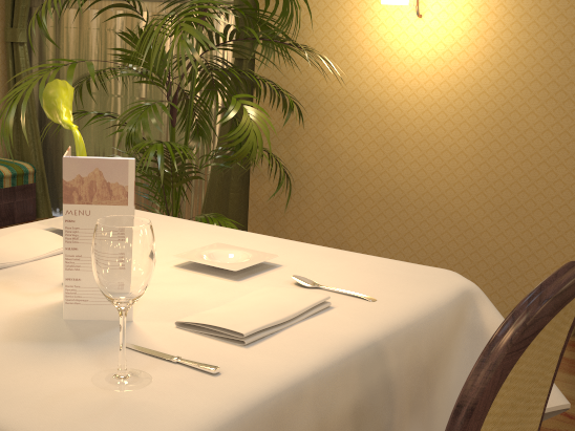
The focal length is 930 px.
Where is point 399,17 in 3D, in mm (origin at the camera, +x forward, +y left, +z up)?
(4154, -489, 872)

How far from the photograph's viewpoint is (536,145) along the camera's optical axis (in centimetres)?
392

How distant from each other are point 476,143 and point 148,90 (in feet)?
6.61

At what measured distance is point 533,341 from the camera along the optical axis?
47.2 inches

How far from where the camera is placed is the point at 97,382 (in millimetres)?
1272

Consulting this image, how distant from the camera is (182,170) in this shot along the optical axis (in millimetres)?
3943

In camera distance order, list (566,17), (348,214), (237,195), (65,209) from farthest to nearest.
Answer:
(237,195) → (348,214) → (566,17) → (65,209)

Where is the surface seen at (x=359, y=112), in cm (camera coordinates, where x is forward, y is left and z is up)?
(433, -33, 47)

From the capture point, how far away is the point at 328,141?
4.43 meters

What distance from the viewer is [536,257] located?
399cm

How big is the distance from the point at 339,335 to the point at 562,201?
8.53 ft

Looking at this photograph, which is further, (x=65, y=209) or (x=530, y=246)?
(x=530, y=246)

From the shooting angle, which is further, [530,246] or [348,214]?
[348,214]

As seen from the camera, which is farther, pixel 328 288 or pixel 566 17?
pixel 566 17

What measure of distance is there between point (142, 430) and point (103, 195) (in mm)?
476

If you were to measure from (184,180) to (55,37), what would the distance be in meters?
2.04

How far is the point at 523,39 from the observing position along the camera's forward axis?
3885mm

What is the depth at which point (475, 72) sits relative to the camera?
4.01 metres

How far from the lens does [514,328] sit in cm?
113

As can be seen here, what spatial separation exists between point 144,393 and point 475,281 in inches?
121

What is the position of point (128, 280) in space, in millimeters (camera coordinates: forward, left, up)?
(1219, 210, -86)

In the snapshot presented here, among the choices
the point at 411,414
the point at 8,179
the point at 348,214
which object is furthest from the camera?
the point at 8,179

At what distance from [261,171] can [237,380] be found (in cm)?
298
